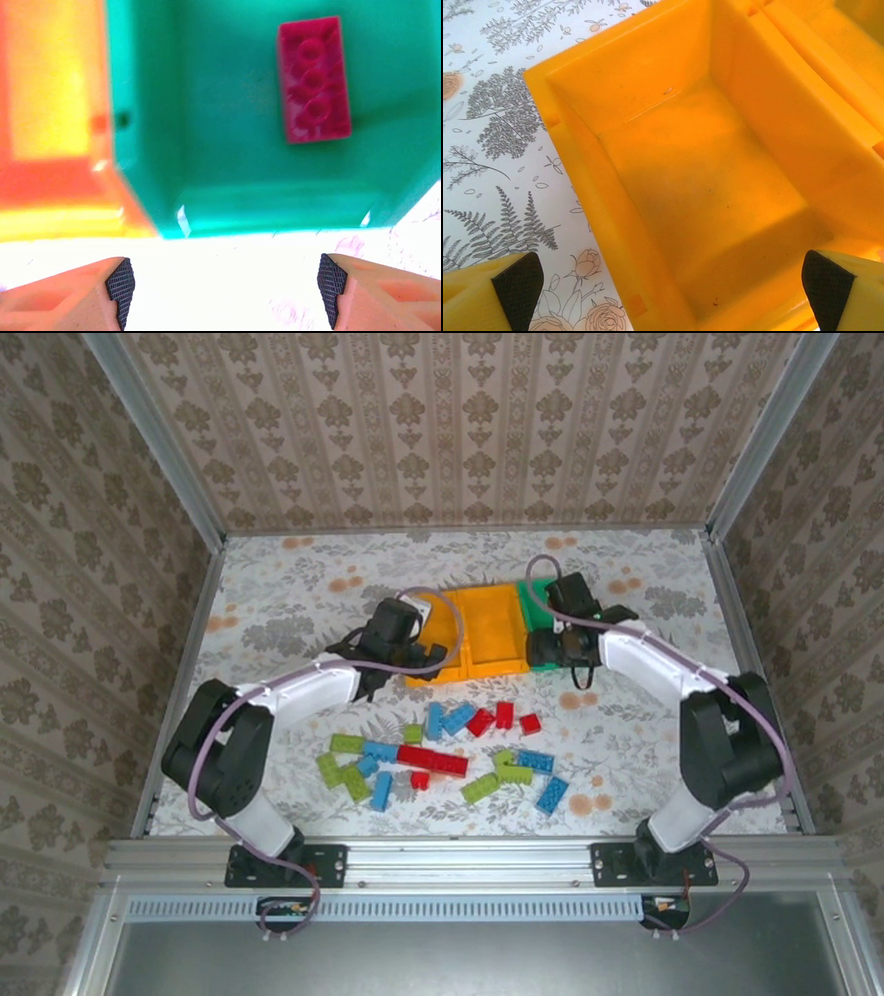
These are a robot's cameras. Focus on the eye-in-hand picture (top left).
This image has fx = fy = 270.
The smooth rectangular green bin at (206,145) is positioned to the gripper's left.
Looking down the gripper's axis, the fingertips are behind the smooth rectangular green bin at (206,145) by 0.089 m.
